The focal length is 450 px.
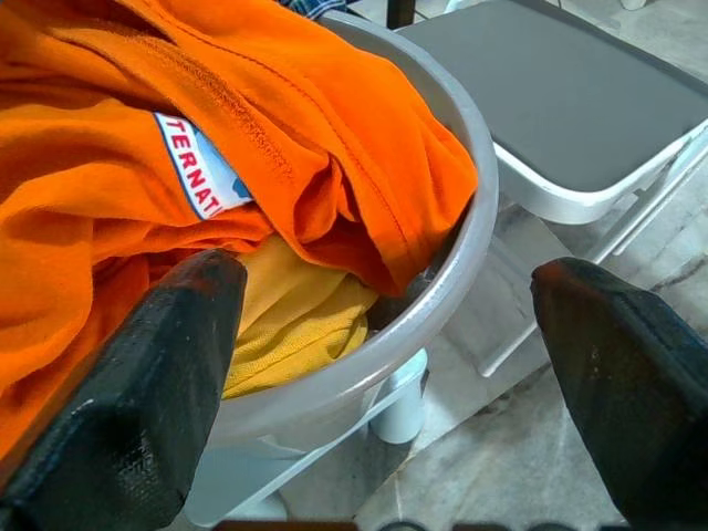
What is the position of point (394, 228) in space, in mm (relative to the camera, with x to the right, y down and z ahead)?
(20, -16, 219)

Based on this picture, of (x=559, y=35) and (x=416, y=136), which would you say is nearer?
(x=416, y=136)

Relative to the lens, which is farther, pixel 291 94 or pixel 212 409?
pixel 291 94

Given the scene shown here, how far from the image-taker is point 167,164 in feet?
0.50

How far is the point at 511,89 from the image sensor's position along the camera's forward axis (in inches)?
22.54

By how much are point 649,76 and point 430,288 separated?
0.63m

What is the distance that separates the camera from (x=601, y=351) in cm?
7.6

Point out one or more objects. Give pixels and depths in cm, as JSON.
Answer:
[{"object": "yellow garment", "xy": [293, 321], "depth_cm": 21.1}]

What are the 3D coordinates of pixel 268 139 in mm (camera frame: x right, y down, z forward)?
(-33, -48, 176)

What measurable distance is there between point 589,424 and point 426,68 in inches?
10.90

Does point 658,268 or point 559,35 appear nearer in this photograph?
point 559,35

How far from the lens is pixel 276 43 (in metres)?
0.19

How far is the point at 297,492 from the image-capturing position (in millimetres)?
716

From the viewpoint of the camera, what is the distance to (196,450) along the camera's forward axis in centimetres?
7.7

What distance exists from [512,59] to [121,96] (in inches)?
23.37

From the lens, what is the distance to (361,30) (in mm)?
331

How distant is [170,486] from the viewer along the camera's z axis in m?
0.07
